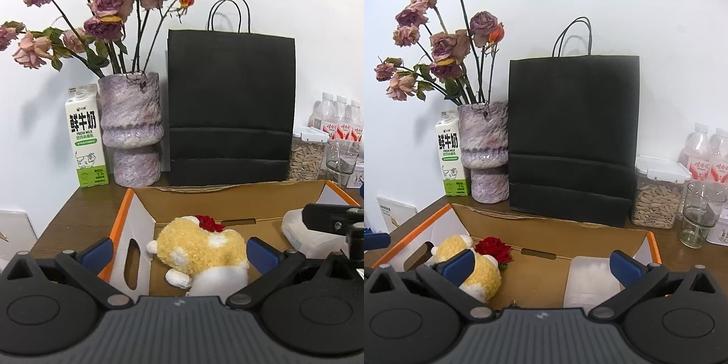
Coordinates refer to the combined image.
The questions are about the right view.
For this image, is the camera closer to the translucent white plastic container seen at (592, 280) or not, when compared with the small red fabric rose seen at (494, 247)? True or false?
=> true
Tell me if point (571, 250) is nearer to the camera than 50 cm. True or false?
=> true
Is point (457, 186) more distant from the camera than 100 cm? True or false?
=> false
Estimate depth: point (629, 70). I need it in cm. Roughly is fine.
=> ~30 cm
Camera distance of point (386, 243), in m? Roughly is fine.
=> ~0.19 m
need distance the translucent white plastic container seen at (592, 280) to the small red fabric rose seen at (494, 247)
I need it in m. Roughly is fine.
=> ~0.15 m
